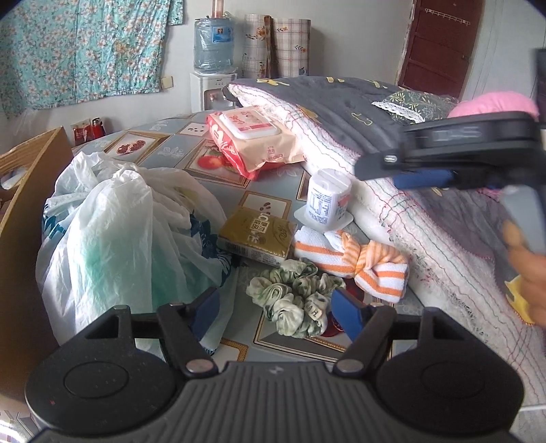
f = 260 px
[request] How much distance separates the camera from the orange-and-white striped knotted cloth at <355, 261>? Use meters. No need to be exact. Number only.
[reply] 0.25
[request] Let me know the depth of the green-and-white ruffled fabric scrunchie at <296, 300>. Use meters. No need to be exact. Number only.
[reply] 0.22
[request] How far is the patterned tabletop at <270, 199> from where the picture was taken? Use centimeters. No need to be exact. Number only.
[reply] 36
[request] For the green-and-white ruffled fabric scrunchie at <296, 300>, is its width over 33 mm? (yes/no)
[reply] yes
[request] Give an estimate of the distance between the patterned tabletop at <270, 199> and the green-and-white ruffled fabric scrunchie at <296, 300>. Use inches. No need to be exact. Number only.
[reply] 7
